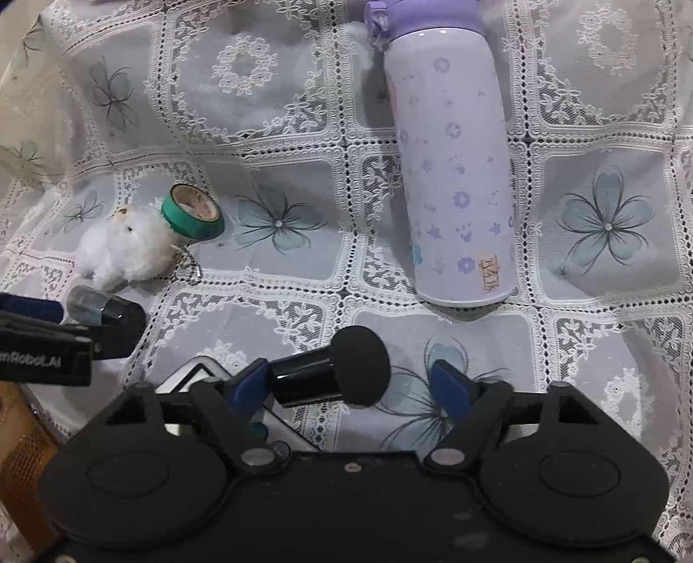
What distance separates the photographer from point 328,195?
0.689ft

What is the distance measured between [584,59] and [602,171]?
0.242ft

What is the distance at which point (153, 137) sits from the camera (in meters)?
0.201

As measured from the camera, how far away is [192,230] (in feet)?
0.688

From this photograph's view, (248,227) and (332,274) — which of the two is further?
(248,227)

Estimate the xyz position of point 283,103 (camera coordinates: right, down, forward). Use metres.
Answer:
(-0.046, -0.116, 0.180)

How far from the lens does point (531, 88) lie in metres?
0.140

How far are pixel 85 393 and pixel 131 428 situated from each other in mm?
152

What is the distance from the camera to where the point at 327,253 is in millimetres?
219

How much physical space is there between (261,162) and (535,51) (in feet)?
0.618

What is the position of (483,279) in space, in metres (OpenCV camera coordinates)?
(0.067, -0.004, 0.163)

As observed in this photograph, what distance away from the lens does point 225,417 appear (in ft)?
0.228

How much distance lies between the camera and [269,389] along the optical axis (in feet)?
0.466

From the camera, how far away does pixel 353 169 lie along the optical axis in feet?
0.650

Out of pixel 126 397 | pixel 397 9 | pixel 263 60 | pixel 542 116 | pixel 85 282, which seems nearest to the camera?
pixel 126 397

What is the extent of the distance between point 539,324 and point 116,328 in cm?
25.6

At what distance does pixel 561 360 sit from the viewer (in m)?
0.154

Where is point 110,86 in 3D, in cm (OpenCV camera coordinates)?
(-19.3, -15.7, 16.3)

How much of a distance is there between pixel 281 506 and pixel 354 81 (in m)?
0.210

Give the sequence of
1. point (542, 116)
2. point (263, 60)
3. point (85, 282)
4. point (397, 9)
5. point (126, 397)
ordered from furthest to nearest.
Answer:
point (85, 282), point (263, 60), point (542, 116), point (397, 9), point (126, 397)

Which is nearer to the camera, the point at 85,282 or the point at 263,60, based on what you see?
the point at 263,60

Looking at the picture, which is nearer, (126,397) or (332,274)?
(126,397)

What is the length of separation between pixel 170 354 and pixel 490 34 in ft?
0.892
